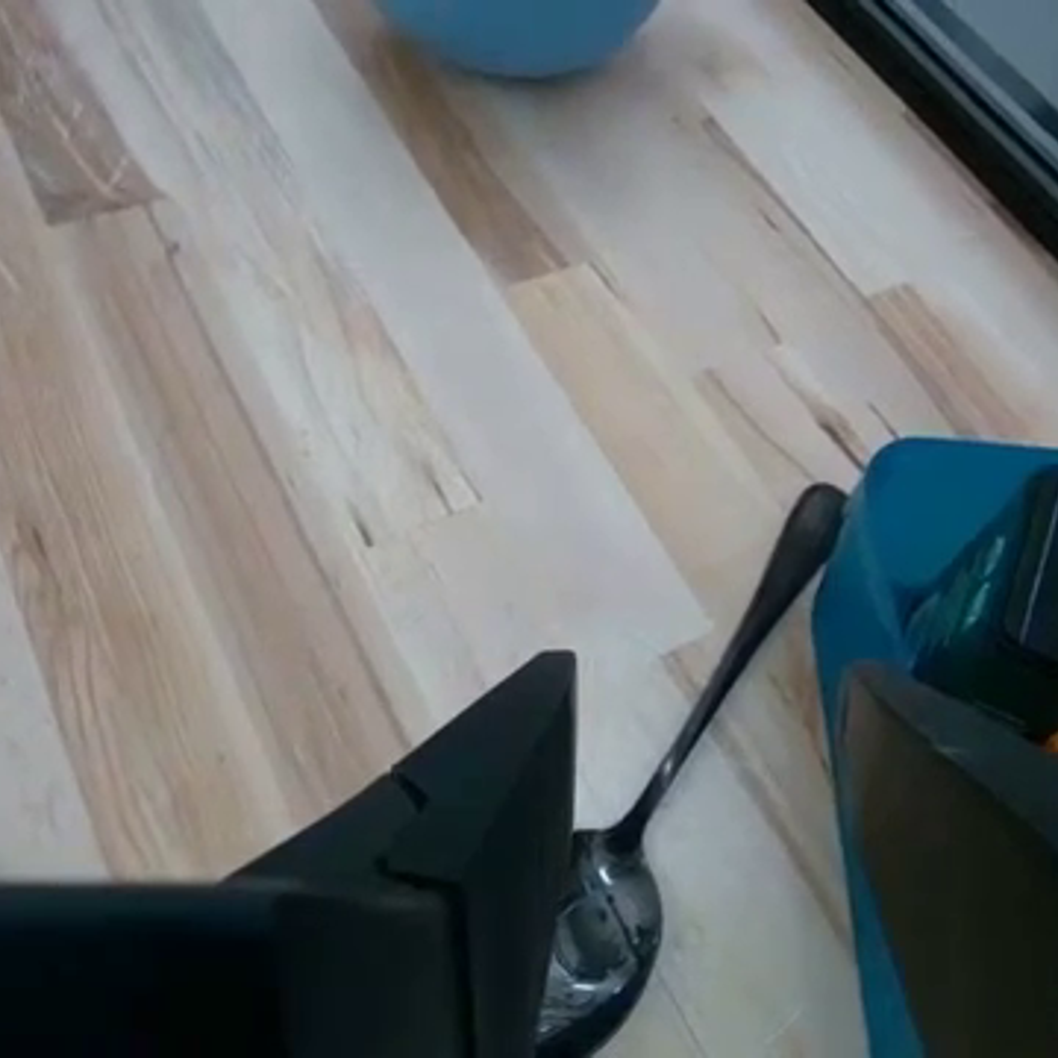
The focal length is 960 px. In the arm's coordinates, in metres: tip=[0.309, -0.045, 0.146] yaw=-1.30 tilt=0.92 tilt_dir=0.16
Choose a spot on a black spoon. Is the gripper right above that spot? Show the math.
Black spoon: at (606, 941)
Going straight down, the gripper lands at: (582, 918)
Gap right in the picture: about 0.006 m
Gap up in the picture: about -0.005 m
Picture right, in the arm's axes = (cos(yaw), sin(yaw)) = (cos(-1.30), sin(-1.30)) = (0.267, -0.964)
Picture up, in the arm's axes = (-sin(yaw), cos(yaw)) = (0.964, 0.267)
Move = gap right * picture right + gap up * picture up = 0.006 * (0.267, -0.964) + (-0.005) * (0.964, 0.267) = (-0.003, -0.007) m
Target = tip + move = (0.309, -0.045) + (-0.003, -0.007) = (0.306, -0.052) m
Length of the move = sqrt((-0.003)^2 + (-0.007)^2) = 0.008 m
Lined up (within 0.02 m)? 0.008 < 0.02, so yes
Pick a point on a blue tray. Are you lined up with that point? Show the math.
Blue tray: at (933, 489)
Going straight down, the gripper lands at: (582, 918)
Gap right in the picture: about 0.092 m
Gap up in the picture: about 0.110 m
Picture right, in the arm's axes = (cos(yaw), sin(yaw)) = (cos(-1.30), sin(-1.30)) = (0.267, -0.964)
Picture up, in the arm's axes = (-sin(yaw), cos(yaw)) = (0.964, 0.267)
Move = gap right * picture right + gap up * picture up = 0.092 * (0.267, -0.964) + 0.110 * (0.964, 0.267) = (0.131, -0.059) m
Target = tip + move = (0.309, -0.045) + (0.131, -0.059) = (0.440, -0.104) m
Length of the move = sqrt(0.131^2 + (-0.059)^2) = 0.144 m
Lined up (within 0.02 m)? 0.144 >= 0.02, so no
